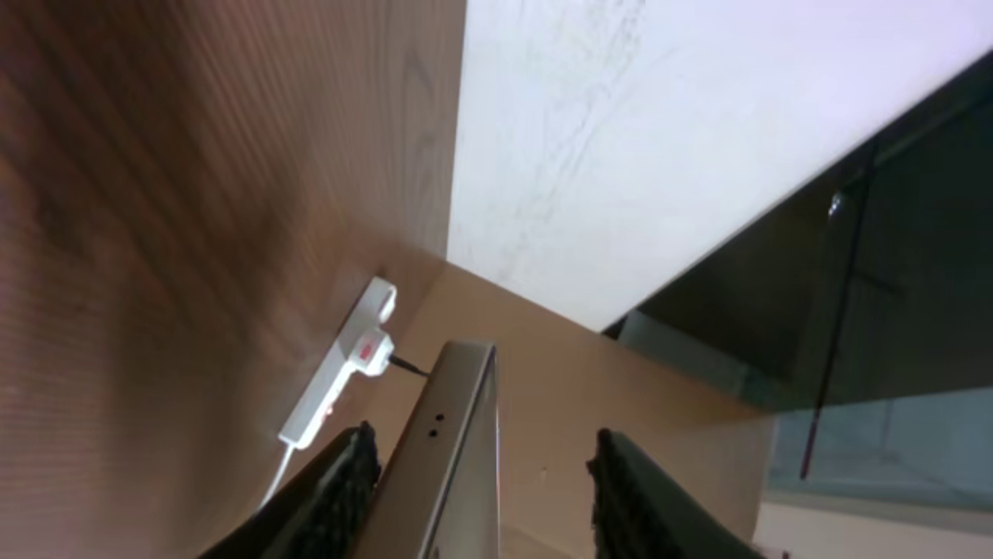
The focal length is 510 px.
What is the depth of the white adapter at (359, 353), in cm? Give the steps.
Actual span ~ 20.2 cm
Opposite edges: (304, 447), (396, 292)
Span in pixels = sqrt((396 - 304)**2 + (447 - 292)**2) = 180 px
Distance = focal length * actual span / span in pixels = 510 * 20.2 / 180 = 57.2 cm
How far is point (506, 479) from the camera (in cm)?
93.4
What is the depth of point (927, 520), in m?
1.47
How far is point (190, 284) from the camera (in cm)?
27.0
